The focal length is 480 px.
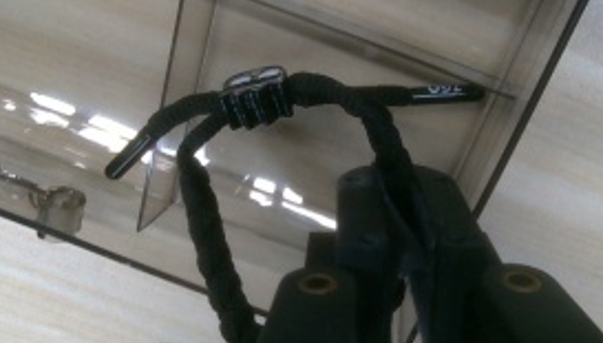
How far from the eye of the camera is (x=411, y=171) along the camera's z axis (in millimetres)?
93

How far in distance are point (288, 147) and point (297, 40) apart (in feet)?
0.091

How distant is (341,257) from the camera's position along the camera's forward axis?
7.7cm

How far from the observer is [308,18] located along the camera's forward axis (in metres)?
0.118

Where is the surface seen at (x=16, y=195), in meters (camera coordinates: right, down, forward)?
(-0.074, 0.006, 0.133)

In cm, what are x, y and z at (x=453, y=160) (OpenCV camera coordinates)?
(4.0, -0.3, 12.1)

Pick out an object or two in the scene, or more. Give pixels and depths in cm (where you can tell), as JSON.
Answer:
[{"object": "smoky transparent compartment box", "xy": [345, 7]}, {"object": "black braided cord", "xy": [202, 229]}, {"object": "clear latch", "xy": [14, 193]}, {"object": "small ribbed metal clasp", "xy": [255, 94], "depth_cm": 9.4}]

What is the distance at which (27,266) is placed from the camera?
16.2cm

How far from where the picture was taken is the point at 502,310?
62mm

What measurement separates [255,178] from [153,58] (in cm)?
4.1

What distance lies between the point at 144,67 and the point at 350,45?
0.055 metres

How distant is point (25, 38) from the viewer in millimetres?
136

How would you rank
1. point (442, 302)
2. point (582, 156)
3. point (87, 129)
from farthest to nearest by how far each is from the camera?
1. point (87, 129)
2. point (582, 156)
3. point (442, 302)

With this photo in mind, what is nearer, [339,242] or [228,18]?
[339,242]

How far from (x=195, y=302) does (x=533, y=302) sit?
113 mm

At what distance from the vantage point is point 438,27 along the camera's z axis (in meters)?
0.112

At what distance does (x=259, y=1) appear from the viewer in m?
0.119

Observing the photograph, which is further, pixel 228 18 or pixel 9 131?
pixel 9 131
